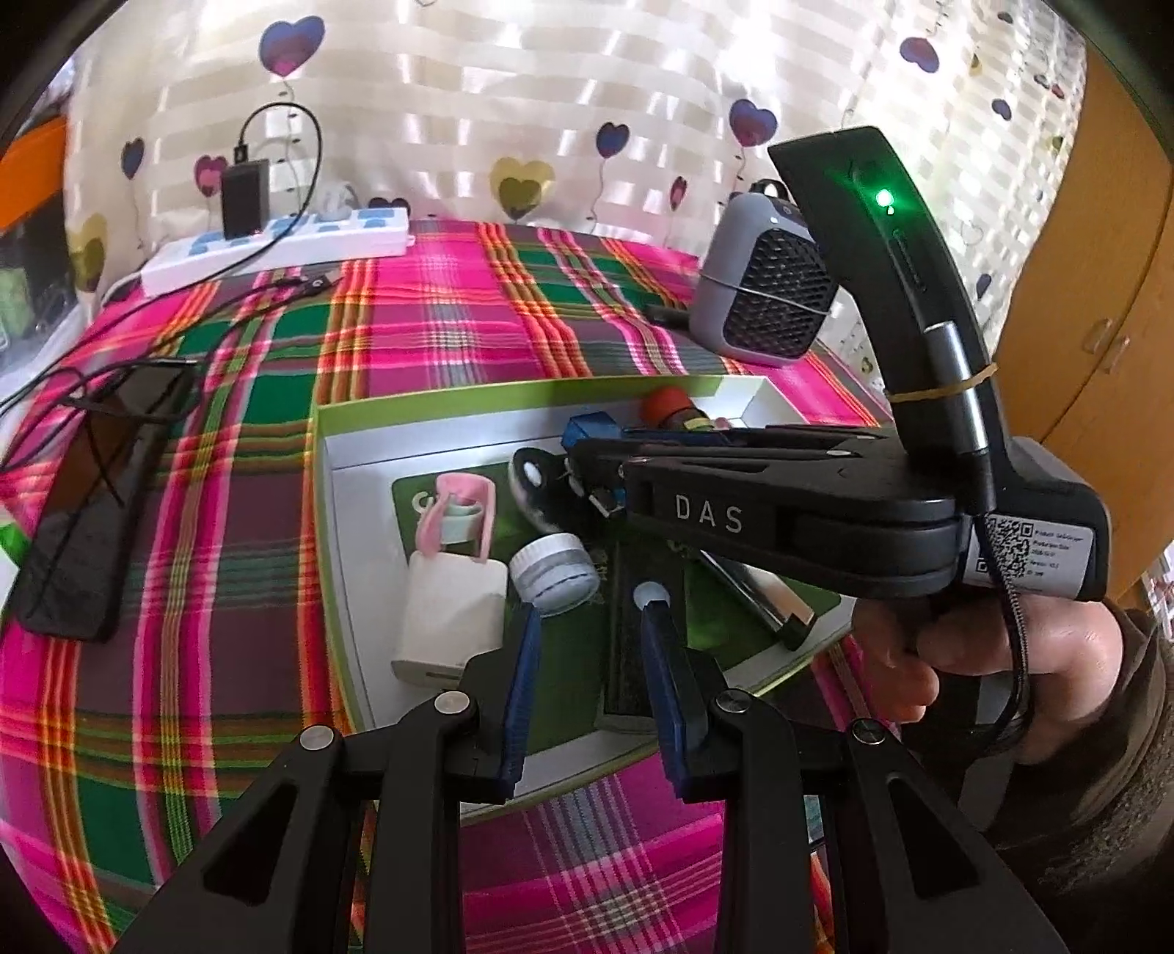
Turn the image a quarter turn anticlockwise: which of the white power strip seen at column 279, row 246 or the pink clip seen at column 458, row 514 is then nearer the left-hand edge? the white power strip
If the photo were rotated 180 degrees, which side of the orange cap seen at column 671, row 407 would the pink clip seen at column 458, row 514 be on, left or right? right
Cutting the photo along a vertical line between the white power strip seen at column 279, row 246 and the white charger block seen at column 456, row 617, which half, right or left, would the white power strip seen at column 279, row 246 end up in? left
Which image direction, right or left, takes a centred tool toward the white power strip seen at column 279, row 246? left
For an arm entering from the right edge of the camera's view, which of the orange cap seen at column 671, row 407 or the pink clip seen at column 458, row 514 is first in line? the orange cap
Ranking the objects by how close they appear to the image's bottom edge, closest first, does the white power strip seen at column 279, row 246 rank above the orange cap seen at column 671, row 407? no
